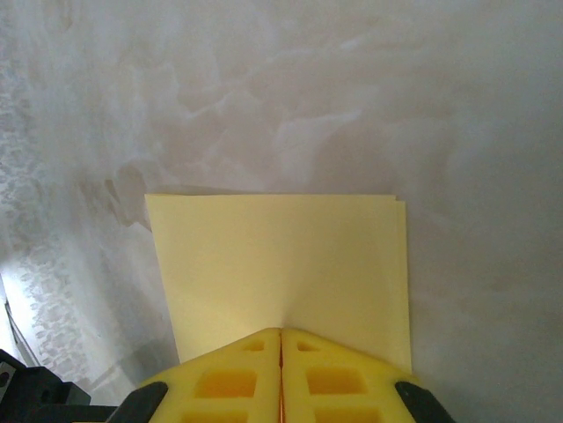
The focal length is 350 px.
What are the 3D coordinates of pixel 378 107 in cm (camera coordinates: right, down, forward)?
(1.7, -1.9, 6.1)

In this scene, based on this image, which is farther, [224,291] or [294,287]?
[224,291]

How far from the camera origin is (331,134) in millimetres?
69

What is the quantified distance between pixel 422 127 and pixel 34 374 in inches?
7.95

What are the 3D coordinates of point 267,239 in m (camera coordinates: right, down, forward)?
(-0.003, 0.006, 0.088)

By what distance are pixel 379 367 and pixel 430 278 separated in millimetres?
22

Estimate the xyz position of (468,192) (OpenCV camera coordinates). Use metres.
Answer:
(0.029, -0.004, 0.054)

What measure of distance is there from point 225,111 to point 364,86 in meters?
0.040

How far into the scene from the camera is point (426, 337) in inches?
2.55

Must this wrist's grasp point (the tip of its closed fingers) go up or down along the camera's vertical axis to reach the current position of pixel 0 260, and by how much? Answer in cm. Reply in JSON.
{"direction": "down", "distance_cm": 2.9}

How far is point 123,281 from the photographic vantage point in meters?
0.169

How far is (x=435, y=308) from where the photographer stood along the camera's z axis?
0.062 m

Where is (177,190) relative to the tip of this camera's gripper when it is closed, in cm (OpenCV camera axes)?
(-3.5, -4.3, 2.1)

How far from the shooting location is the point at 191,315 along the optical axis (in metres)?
0.127

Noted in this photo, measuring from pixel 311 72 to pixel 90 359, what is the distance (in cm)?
27.8

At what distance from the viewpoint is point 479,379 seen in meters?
0.060

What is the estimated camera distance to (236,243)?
0.097 metres

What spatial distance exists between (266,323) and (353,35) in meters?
0.074

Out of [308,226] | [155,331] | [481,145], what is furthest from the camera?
[155,331]

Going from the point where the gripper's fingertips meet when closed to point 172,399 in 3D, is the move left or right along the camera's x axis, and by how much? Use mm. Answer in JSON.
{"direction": "left", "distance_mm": 19}

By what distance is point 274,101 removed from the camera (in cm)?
7.7

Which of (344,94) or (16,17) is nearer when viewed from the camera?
(344,94)

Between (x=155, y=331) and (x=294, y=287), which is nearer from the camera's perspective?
(x=294, y=287)

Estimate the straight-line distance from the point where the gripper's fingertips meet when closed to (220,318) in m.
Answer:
0.028

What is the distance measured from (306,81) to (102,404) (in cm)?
29.8

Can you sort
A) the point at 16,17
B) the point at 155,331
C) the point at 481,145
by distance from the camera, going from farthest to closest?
the point at 16,17 > the point at 155,331 > the point at 481,145

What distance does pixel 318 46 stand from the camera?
66mm
